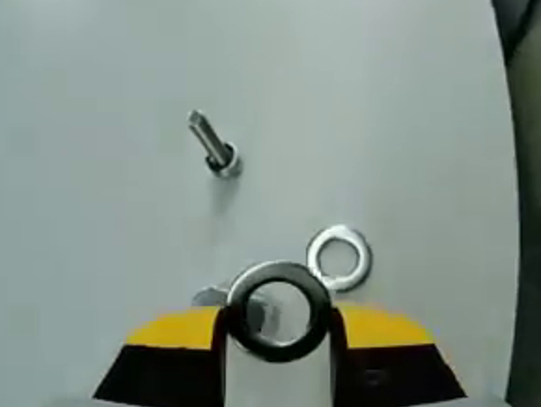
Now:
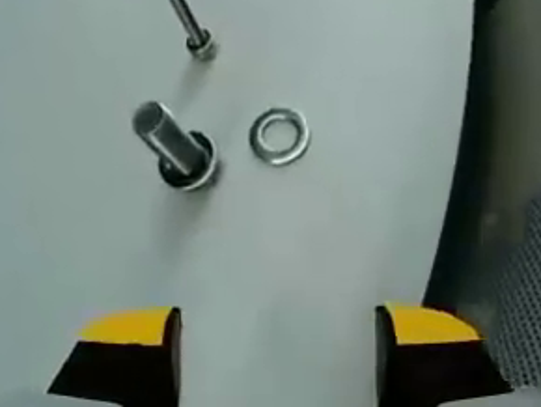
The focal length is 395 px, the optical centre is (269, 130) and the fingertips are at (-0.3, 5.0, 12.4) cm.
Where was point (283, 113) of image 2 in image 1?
[335, 233]
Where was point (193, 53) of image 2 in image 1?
[215, 172]
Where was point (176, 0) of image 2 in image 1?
[196, 126]
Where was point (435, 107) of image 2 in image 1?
[489, 192]
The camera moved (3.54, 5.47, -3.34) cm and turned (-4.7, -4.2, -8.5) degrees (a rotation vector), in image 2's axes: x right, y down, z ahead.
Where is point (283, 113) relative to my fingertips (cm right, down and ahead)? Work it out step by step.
Match in image 1: (335, 233)
Lens distortion: small
Corrected for the turn = (335, 233) rotated by (4.7, 4.2, 8.5) degrees = (350, 211)
Disparity in y = 211 - 113 = 98 px
Pixels from centre = 211 - 130 = 81 px
Depth = (focal length * move down - pixels from centre * move ahead) / disparity = (395 * 5.47 - 81 * (-3.34)) / 98 = (2160.65 - (-270.54)) / 98 = 2431.19 / 98 = 24.8 cm
Right of the camera = (x - centre x) * depth / focal length = (283 - 269) * 24.8 / 395 = 0.9 cm
Down from the camera = (y - centre y) * depth / focal length = (113 - 130) * 24.8 / 395 = -1.1 cm
Offset = (right, down, depth) - fingertips = (0.9, -1.1, 24.8) - (-0.3, 5.0, 12.4) = (1.2, -6.1, 12.4) cm
Between the fingers? no
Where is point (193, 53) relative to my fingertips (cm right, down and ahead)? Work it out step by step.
Match in image 1: (215, 172)
Lens distortion: small
Corrected for the turn = (215, 172) rotated by (4.7, 4.2, 8.5) degrees = (241, 133)
Disparity in y = 133 - 53 = 80 px
Pixels from centre = 133 - 130 = 3 px
Depth = (focal length * move down - pixels from centre * move ahead) / disparity = (395 * 5.47 - 3 * (-3.34)) / 80 = (2160.65 - (-10.02)) / 80 = 2170.67 / 80 = 27.1 cm
Right of the camera: about -5.4 cm
Down from the camera: about -5.4 cm
Offset = (right, down, depth) - fingertips = (-5.4, -5.4, 27.1) - (-0.3, 5.0, 12.4) = (-5.1, -10.4, 14.7) cm
Between the fingers? no
